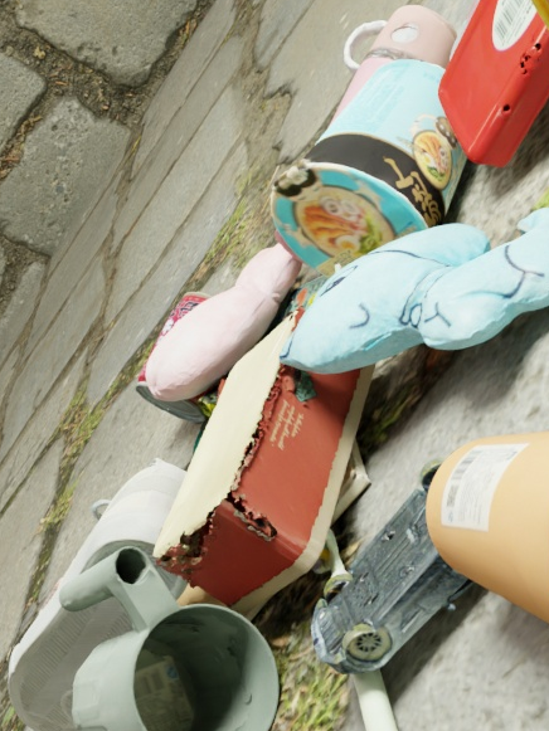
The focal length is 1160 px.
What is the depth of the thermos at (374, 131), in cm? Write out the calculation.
Edges: (444, 19), (313, 270)
Physical size parallel to the image plane ≈ 20.7 cm
Size in pixels = √((444 - 313)² + (270 - 19)²) = 283 px
Distance = focal length × physical size / size in pixels = 1160 × 20.7 / 283 = 84.8 cm
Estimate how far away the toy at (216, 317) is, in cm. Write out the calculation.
Edges: (151, 394), (297, 258)
Physical size parallel to the image plane ≈ 15.2 cm
Size in pixels = √((297 - 151)² + (394 - 258)²) = 200 px
Distance = focal length × physical size / size in pixels = 1160 × 15.2 / 200 = 88.2 cm
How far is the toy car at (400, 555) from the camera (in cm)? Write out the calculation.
Edges: (437, 467), (312, 619)
Physical size parallel to the image plane ≈ 8.7 cm
Size in pixels = √((437 - 312)² + (619 - 467)²) = 197 px
Distance = focal length × physical size / size in pixels = 1160 × 8.7 / 197 = 51.2 cm
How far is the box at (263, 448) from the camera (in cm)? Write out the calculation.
Edges: (294, 315), (183, 578)
Physical size parallel to the image plane ≈ 16.3 cm
Size in pixels = √((294 - 183)² + (578 - 315)²) = 285 px
Distance = focal length × physical size / size in pixels = 1160 × 16.3 / 285 = 66.3 cm
